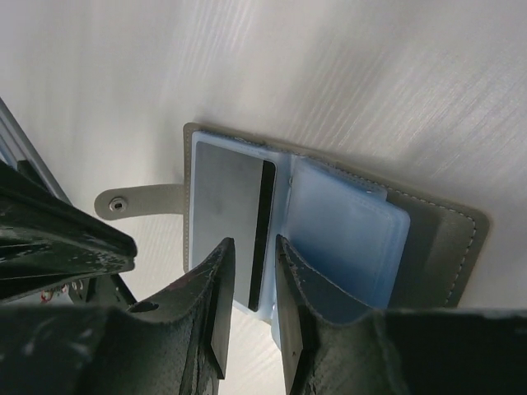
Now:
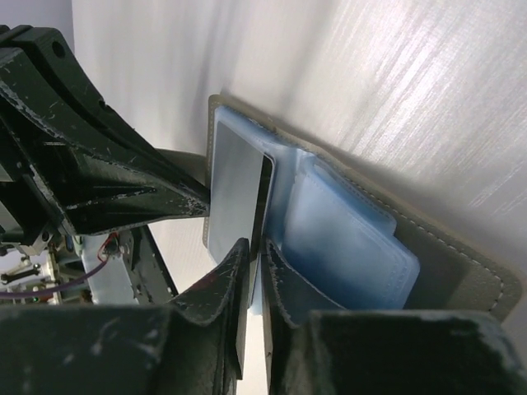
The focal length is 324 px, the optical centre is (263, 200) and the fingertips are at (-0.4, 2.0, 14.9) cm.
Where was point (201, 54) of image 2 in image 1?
[164, 90]
